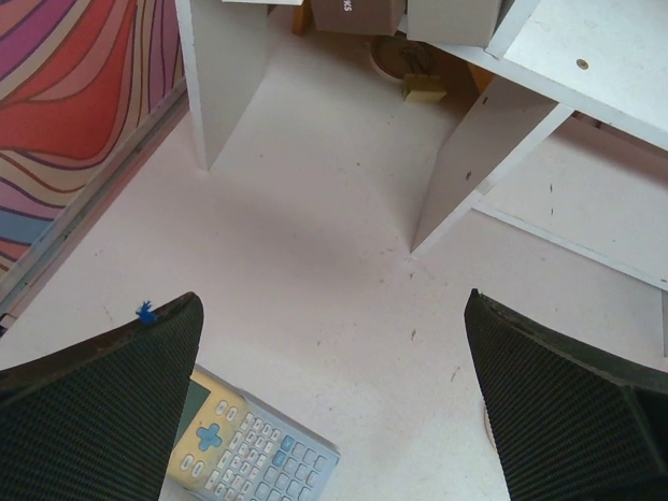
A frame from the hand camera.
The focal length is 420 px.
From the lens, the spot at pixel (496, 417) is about 5 inches away.
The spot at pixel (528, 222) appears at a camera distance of 14 inches.
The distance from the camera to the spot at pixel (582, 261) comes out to 20 inches.
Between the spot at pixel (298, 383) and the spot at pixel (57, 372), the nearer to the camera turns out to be the spot at pixel (57, 372).
